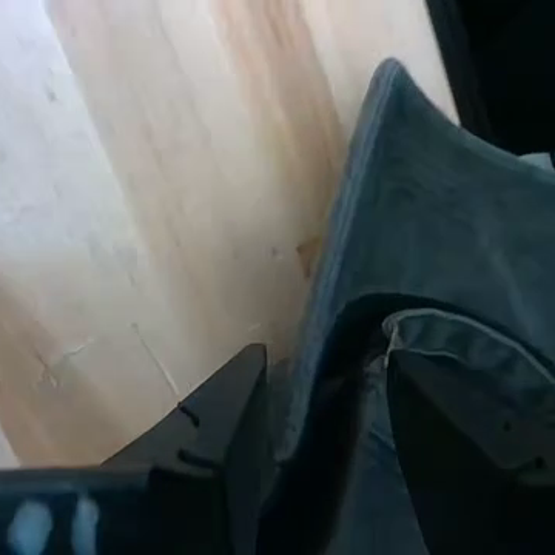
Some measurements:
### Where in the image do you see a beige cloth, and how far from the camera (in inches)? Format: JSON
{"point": null, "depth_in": null}

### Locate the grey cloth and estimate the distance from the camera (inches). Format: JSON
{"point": [501, 264], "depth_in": 7.0}

